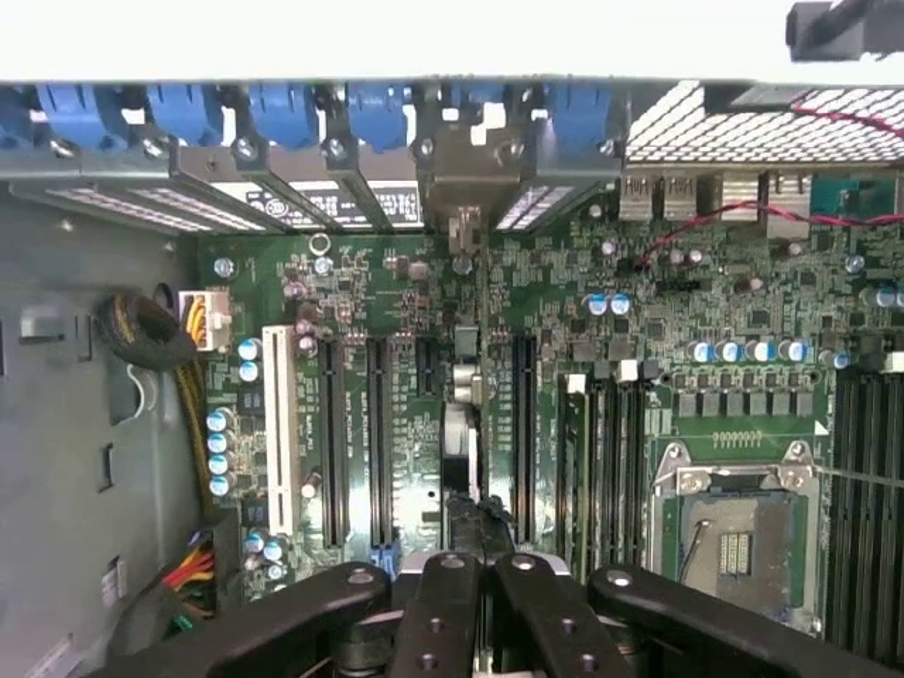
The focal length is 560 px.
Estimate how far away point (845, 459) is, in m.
0.244
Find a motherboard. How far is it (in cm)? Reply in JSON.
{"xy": [626, 382], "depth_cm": 22.7}
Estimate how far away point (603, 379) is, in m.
0.223
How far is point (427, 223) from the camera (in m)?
0.211
